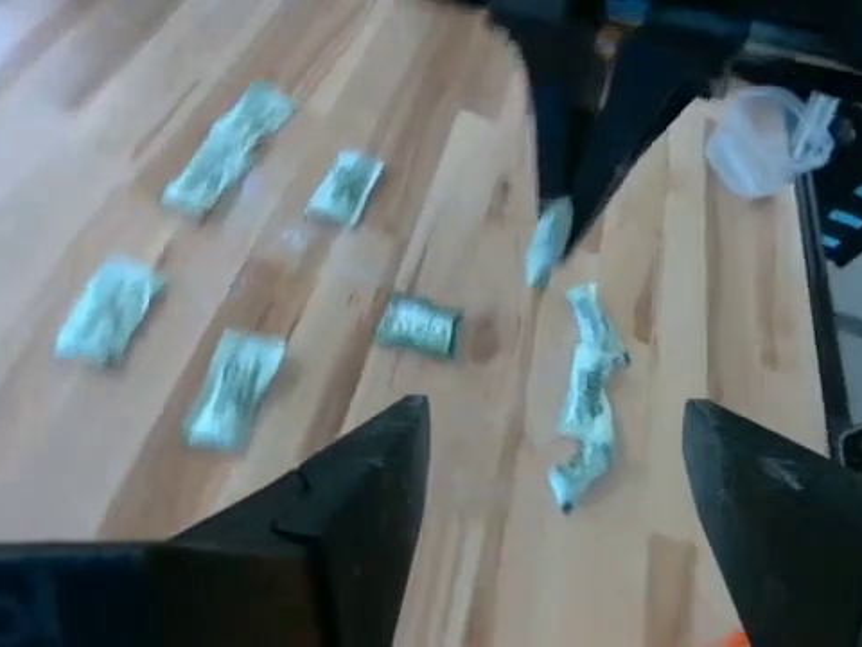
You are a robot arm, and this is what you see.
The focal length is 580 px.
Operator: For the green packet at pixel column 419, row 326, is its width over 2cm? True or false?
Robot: True.
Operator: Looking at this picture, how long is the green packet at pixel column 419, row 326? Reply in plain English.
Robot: At its longest, the green packet at pixel column 419, row 326 measures roughly 4.5cm.
